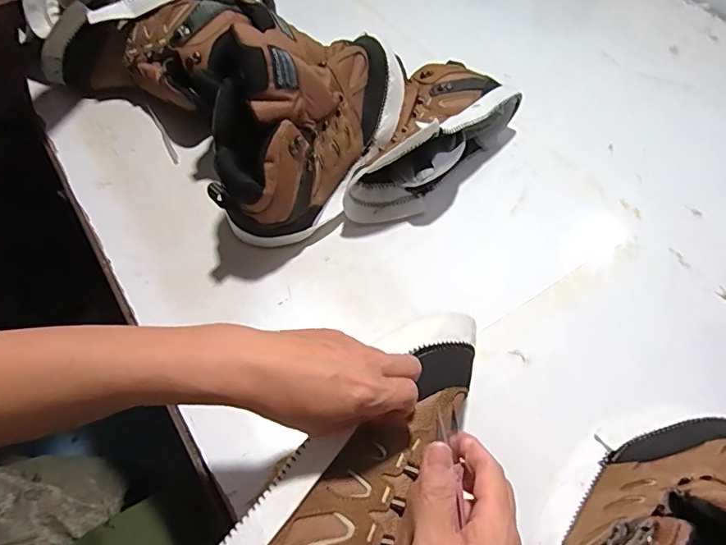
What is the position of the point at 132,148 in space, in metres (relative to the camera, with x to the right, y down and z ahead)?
(-0.292, -0.156, 0.610)

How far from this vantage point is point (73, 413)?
276mm

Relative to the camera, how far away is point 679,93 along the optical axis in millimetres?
789

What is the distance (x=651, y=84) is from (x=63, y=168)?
0.88 m

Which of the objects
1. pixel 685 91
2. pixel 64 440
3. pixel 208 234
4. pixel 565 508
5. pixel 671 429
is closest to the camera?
pixel 565 508

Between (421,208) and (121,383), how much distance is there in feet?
1.31

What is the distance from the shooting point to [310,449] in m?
0.33

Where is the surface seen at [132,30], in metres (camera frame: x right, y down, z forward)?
(-0.287, -0.300, 0.599)

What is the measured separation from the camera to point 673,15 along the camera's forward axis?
3.135 feet

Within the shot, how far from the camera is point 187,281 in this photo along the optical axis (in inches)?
19.58

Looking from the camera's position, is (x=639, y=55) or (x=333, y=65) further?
(x=639, y=55)

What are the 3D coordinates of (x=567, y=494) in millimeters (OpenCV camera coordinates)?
(165, 180, 395)

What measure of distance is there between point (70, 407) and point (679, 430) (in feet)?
1.53

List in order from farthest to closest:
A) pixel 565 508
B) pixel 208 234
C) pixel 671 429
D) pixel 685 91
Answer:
1. pixel 685 91
2. pixel 208 234
3. pixel 671 429
4. pixel 565 508

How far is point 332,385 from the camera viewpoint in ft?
0.96

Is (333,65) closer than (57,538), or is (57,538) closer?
(333,65)

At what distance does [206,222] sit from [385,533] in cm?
37.6

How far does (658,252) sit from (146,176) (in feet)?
2.03

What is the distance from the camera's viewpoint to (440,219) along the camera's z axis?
0.58m

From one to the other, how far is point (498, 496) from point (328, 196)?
365mm

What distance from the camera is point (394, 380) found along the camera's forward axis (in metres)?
0.32

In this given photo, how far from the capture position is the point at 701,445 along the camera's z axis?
1.306 feet
